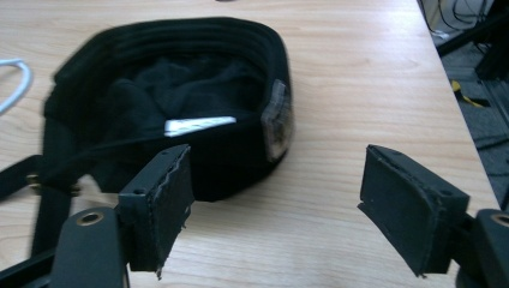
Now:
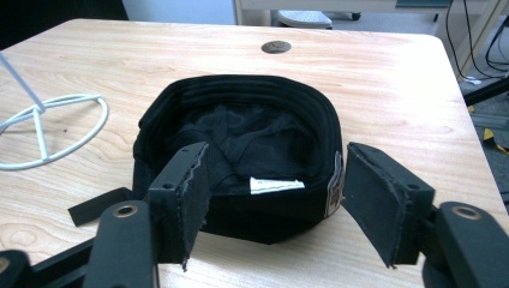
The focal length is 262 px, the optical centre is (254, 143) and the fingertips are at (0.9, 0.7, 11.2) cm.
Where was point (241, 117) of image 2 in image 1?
[186, 68]
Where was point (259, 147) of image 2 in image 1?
[202, 95]
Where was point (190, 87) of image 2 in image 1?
[122, 37]
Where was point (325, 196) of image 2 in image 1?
[261, 130]
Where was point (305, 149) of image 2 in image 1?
[256, 95]
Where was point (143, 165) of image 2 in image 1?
[56, 124]
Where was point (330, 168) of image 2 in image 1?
[267, 98]
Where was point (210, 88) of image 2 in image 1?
[147, 37]
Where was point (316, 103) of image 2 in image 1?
[264, 40]
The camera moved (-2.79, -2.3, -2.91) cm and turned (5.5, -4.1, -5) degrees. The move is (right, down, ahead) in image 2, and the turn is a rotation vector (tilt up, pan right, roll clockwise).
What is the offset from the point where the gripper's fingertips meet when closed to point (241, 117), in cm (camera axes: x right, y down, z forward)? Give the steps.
Match in image 1: (186, 68)
Lens distortion: small
Corrected for the turn = (186, 68) rotated by (-5.5, 4.1, 5) degrees = (212, 91)
Shift in x = 212 − 241 = -29 px
Pixels from centre = 212 − 254 = -42 px
Depth = (focal length × move right − pixels from centre × move ahead) ÷ shift = (262 × (-2.79) − (-42) × (-2.91)) ÷ (-29) = (-730.98 − 122.22) ÷ (-29) = -853.2 ÷ (-29) = 29.4 cm
Right of the camera = (x − centre x) × depth ÷ focal length = (241 − 254) × 29.4 ÷ 262 = -1.5 cm
Down from the camera = (y − centre y) × depth ÷ focal length = (117 − 143) × 29.4 ÷ 262 = -2.9 cm
Offset = (right, down, depth) − fingertips = (-1.5, -2.9, 29.4) − (0.9, 0.7, 11.2) = (-2.4, -3.6, 18.2) cm
Between the fingers? no
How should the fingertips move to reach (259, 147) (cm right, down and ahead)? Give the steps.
Match in image 1: (202, 95)
Lens distortion: small
Corrected for the turn = (202, 95) rotated by (-5.5, 4.1, 5) degrees = (225, 118)
Shift in x = 225 − 259 = -34 px
Pixels from centre = 225 − 254 = -29 px
Depth = (focal length × move right − pixels from centre × move ahead) ÷ shift = (262 × (-2.79) − (-29) × (-2.91)) ÷ (-34) = (-730.98 − 84.39) ÷ (-34) = -815.37 ÷ (-34) = 24.0 cm
Right of the camera = (x − centre x) × depth ÷ focal length = (259 − 254) × 24.0 ÷ 262 = 0.5 cm
Down from the camera = (y − centre y) × depth ÷ focal length = (147 − 143) × 24.0 ÷ 262 = 0.4 cm
Offset = (right, down, depth) − fingertips = (0.5, 0.4, 24.0) − (0.9, 0.7, 11.2) = (-0.4, -0.3, 12.8) cm
Between the fingers? no
